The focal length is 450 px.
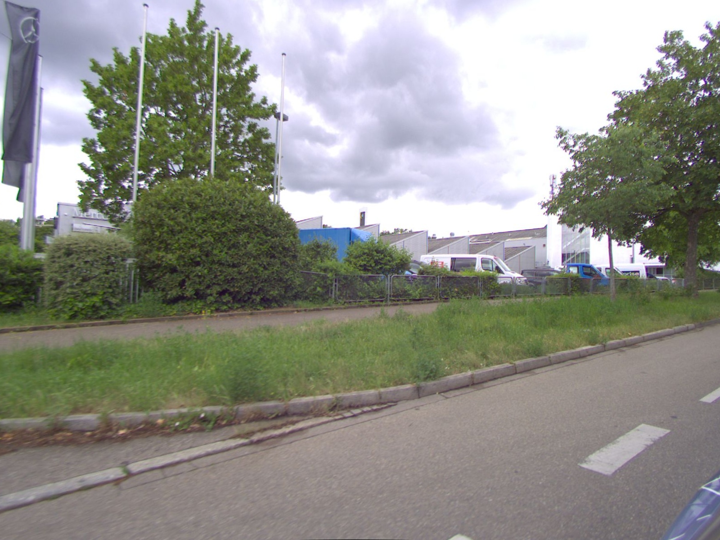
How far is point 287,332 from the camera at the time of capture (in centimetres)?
764

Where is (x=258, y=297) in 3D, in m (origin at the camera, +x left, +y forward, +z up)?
(2.60, 11.32, -0.68)

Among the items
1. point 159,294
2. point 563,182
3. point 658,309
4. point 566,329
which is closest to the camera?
point 566,329

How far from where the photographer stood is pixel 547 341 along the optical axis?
7704 mm

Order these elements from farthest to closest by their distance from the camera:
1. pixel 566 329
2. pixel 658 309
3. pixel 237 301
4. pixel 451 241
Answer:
pixel 451 241 > pixel 658 309 > pixel 237 301 > pixel 566 329

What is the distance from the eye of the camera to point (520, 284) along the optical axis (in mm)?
19713

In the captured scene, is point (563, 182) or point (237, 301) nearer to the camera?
point (237, 301)

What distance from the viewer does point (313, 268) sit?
45.1 feet

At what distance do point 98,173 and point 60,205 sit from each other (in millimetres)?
17307

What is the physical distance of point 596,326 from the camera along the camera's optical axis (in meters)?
9.59

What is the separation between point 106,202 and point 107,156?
2409 mm

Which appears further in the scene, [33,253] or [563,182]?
[563,182]

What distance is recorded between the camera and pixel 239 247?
10987 millimetres

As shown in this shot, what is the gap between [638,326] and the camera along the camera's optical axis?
33.7 ft

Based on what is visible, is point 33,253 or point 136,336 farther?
point 33,253

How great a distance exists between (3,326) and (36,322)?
53cm

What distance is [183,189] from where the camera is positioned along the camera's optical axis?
10720 millimetres

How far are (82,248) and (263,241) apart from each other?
396 centimetres

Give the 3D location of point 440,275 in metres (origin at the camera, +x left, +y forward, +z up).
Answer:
(-2.92, 16.25, -0.17)

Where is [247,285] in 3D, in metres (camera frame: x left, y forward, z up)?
(2.82, 11.13, -0.37)

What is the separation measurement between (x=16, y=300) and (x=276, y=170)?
12157 mm

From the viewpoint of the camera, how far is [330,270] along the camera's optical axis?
13.3m

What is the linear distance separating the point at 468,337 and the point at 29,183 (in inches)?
598
